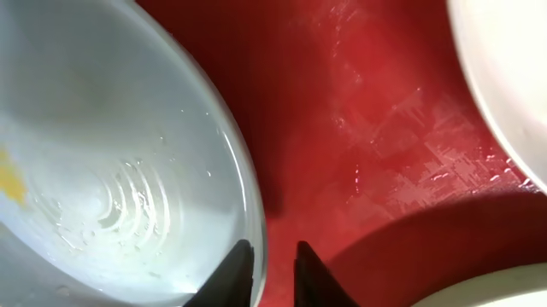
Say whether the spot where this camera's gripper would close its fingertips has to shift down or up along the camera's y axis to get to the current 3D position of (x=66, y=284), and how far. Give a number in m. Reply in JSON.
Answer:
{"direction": "down", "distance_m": 0.034}

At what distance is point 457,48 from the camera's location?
7.5 cm

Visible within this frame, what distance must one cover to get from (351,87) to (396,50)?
0.63 inches

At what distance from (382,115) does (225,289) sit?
6.8cm

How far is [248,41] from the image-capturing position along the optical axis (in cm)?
8.9

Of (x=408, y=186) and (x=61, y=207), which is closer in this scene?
(x=408, y=186)

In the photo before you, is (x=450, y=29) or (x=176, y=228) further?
(x=176, y=228)

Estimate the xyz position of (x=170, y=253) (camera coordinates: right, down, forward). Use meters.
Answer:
(-0.046, 0.046, 0.126)

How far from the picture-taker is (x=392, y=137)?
0.090 m

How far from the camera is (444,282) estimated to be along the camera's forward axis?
4.15 inches

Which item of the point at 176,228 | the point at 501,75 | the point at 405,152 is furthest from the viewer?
the point at 176,228

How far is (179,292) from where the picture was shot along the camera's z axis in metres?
0.136

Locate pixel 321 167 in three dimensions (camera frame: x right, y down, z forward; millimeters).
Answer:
(18, 5, 99)

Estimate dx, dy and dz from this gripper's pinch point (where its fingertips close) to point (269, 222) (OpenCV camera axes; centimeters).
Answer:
(0.0, -0.6, 1.9)

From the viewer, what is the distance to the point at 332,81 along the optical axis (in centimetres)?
8.8

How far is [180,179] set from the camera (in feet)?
0.362

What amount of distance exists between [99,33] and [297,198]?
0.091 metres

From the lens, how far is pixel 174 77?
0.095m

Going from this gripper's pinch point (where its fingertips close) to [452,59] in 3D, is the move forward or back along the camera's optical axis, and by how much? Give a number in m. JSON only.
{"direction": "back", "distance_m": 0.017}

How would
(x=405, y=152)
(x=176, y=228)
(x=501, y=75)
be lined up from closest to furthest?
(x=501, y=75) → (x=405, y=152) → (x=176, y=228)

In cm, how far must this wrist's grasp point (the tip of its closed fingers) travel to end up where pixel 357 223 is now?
3.5

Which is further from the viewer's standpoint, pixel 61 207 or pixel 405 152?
pixel 61 207

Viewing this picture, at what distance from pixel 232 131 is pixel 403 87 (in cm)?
5.7

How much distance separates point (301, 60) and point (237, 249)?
6.2 cm

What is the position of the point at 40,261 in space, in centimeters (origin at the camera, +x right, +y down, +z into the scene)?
(-11.9, 5.6, 14.2)

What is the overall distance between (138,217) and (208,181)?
4.1cm

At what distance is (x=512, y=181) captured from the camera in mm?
86
